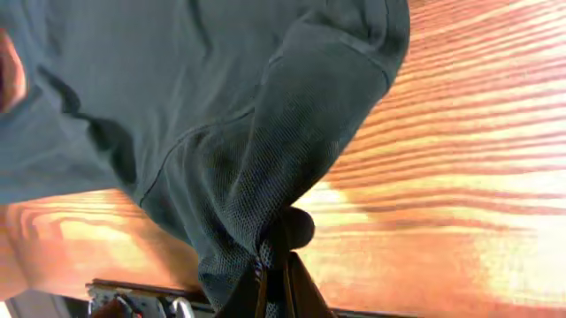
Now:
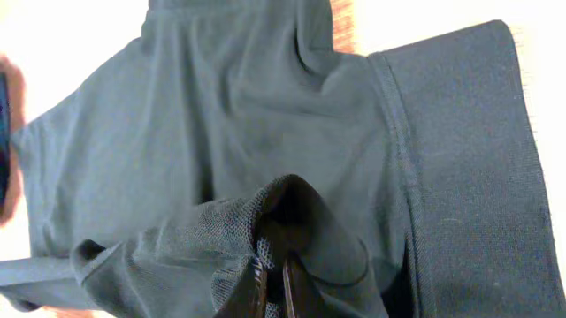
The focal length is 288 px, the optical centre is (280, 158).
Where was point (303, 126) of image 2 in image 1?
out of view
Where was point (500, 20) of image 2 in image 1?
out of view
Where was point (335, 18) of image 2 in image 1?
out of view
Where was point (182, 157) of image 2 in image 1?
out of view
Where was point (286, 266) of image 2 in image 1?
on the gripper
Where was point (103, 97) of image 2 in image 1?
out of view
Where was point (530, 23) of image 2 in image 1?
out of view
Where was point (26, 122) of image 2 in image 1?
out of view
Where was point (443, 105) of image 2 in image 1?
out of view
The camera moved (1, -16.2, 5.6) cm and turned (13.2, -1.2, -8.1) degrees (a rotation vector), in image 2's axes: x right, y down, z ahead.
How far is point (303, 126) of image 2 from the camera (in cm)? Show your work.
Match in image 1: out of view, so can't triangulate
Estimated depth ~ 20.1 cm
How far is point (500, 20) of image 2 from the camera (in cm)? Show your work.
Match in image 1: out of view, so can't triangulate
Estimated depth ~ 14.4 cm
